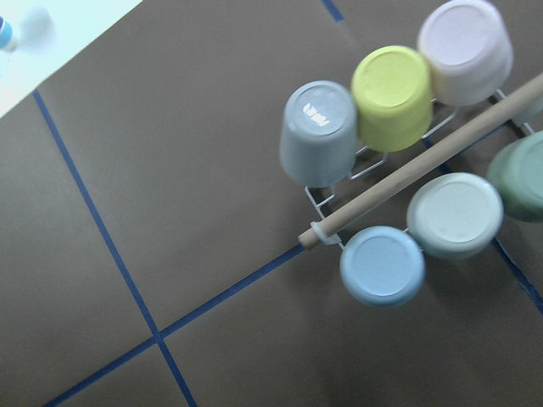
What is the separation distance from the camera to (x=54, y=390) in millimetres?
542

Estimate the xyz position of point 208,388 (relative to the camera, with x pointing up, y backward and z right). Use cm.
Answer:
(-22.7, -48.8, -7.9)

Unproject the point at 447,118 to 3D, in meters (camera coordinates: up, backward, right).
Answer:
(0.098, -0.442, 0.197)

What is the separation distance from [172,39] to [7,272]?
413 millimetres

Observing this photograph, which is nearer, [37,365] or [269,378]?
[269,378]

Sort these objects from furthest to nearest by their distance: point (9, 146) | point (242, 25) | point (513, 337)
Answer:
point (9, 146) > point (242, 25) > point (513, 337)

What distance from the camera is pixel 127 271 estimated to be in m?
0.527

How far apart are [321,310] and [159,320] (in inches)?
8.30

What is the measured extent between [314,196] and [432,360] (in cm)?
22.3

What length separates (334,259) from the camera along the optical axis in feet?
1.514

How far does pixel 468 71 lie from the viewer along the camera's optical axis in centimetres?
29.7

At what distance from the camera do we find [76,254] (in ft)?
1.798

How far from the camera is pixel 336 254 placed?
0.461m

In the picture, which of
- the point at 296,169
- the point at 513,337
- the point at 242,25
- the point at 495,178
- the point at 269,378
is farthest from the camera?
the point at 242,25

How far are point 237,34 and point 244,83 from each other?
6.7cm

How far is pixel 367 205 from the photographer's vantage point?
0.287m

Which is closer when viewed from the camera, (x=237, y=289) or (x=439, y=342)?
(x=439, y=342)

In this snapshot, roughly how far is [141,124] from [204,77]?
0.351 ft

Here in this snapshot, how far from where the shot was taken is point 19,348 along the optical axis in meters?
0.561

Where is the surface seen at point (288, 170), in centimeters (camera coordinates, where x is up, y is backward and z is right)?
(3.3, -37.4, 1.6)

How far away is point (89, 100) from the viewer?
560mm

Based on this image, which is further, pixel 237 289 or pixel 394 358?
pixel 237 289

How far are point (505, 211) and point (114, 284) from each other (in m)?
0.464
